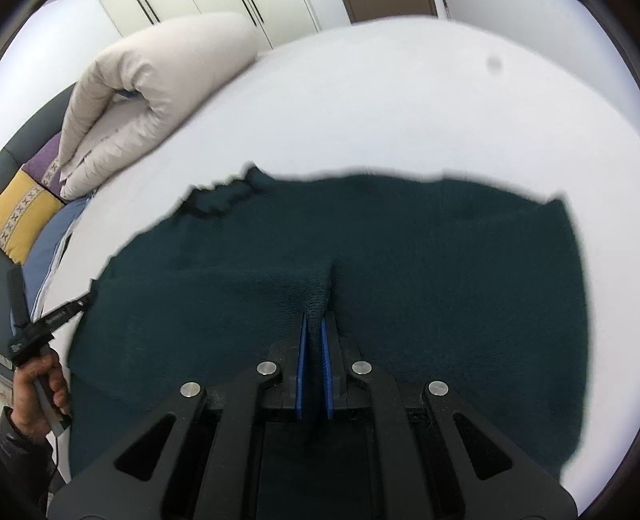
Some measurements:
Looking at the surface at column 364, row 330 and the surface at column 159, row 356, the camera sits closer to the surface at column 364, row 330.
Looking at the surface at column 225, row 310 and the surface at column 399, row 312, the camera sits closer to the surface at column 399, row 312.
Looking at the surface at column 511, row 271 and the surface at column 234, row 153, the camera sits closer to the surface at column 511, row 271.
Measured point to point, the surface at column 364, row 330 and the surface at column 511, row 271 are 11 cm apart.
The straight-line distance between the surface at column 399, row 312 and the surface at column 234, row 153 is 30 cm.
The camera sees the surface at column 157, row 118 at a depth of 46 cm.
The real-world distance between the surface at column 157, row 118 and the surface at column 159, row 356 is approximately 61 cm.
